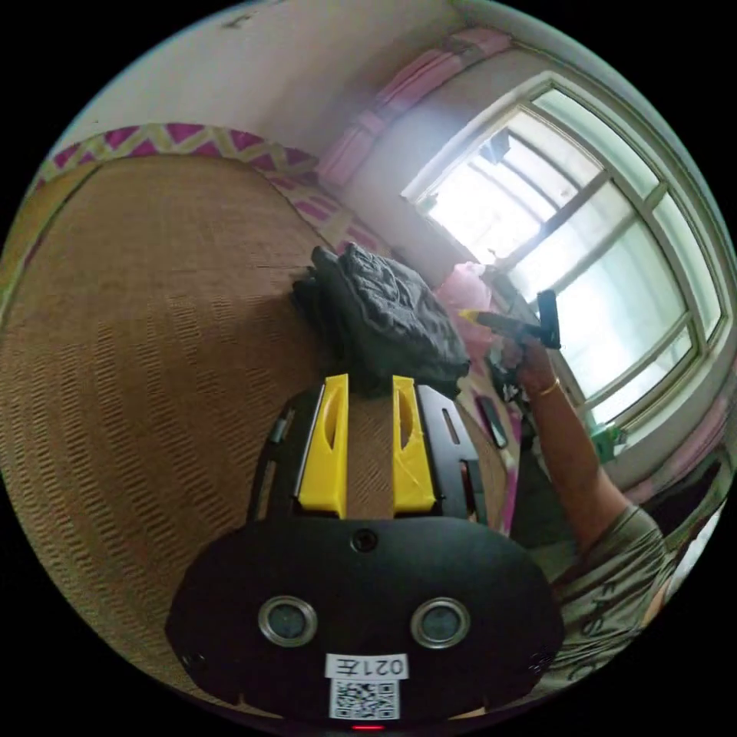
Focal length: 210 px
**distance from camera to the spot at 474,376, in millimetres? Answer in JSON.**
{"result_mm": 863}

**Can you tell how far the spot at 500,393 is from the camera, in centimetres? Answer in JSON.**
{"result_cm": 94.5}

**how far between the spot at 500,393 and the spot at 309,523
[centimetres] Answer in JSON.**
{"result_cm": 110.0}

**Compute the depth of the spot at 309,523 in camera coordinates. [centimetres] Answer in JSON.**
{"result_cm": 5.0}

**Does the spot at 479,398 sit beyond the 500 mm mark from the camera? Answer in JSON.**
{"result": true}

